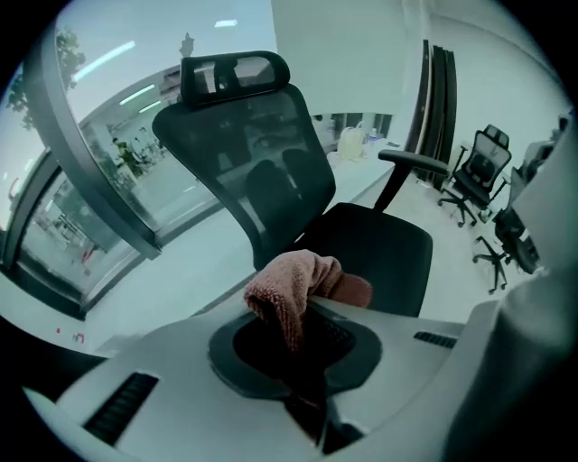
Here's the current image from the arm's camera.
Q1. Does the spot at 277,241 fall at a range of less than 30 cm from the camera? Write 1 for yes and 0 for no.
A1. 0

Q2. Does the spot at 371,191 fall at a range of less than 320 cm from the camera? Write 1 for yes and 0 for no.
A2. 1

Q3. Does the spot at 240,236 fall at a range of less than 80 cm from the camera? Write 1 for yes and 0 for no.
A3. 1

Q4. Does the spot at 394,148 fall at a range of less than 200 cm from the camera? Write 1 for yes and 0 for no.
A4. 1

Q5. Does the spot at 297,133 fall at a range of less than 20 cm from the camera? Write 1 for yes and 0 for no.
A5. 0

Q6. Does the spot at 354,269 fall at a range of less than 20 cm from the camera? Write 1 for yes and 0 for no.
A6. 0

